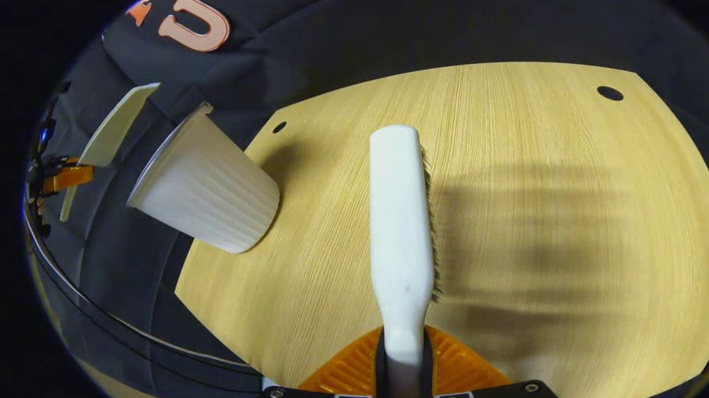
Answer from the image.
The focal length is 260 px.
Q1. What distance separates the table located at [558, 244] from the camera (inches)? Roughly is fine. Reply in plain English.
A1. Relative to the camera, the table located at [558, 244] sits at a depth of 6 inches.

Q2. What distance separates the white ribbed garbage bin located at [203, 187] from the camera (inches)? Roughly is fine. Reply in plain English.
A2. Relative to the camera, the white ribbed garbage bin located at [203, 187] sits at a depth of 10 inches.

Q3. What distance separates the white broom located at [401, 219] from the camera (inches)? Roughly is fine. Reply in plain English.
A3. Relative to the camera, the white broom located at [401, 219] sits at a depth of 4 inches.

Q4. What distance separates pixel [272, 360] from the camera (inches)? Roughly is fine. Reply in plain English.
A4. Relative to the camera, pixel [272, 360] sits at a depth of 9 inches.

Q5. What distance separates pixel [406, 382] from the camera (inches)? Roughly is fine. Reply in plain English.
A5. Relative to the camera, pixel [406, 382] sits at a depth of 3 inches.

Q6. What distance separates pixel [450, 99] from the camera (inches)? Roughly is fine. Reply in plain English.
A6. Relative to the camera, pixel [450, 99] sits at a depth of 12 inches.

